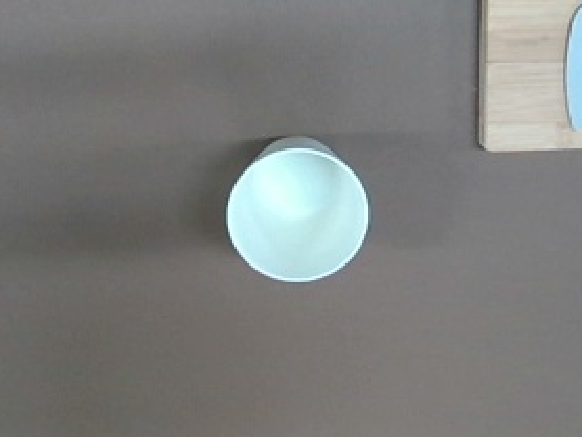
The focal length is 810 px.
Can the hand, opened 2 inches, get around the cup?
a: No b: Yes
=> a
